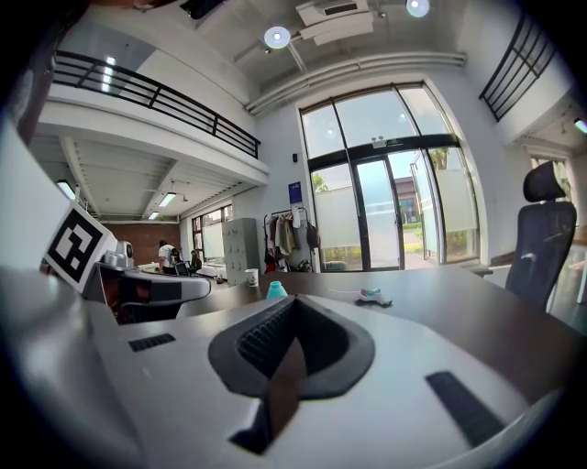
how far point column 348, row 227 from point column 231, row 275
[A] 0.82 metres
[B] 5.87 metres
[C] 1.58 metres
[D] 3.05 metres
D
Out of point column 231, row 275 and point column 408, row 241, which is closer in?
[A] point column 408, row 241
[B] point column 231, row 275
A
From where this photo was taken, how far away is point column 348, row 227?
[A] 2.71 metres
[B] 4.66 metres
A
